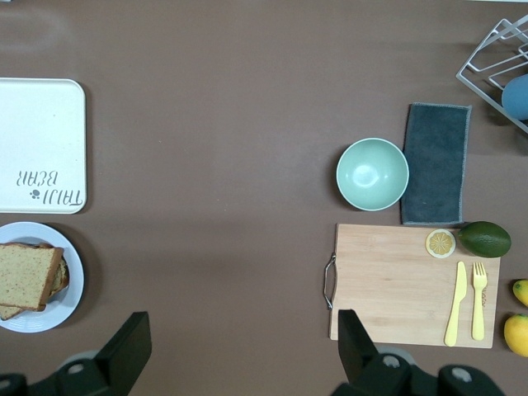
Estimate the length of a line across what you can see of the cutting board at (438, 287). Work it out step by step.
Real size ≈ 32.4 cm
Edges: (335, 280), (497, 291)
Size in the image = √((497 − 335)² + (291 − 280)²) = 162 px
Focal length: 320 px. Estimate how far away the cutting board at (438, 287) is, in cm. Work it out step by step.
Distance from the camera = focal length × real size / size in the image = 320 × 32.4 / 162 = 64.0 cm
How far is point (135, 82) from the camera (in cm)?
62.6
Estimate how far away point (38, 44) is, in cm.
62.5
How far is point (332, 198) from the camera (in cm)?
63.4
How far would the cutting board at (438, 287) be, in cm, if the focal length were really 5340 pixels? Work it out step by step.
Distance from the camera = focal length × real size / size in the image = 5340 × 32.4 / 162 = 1068.0 cm
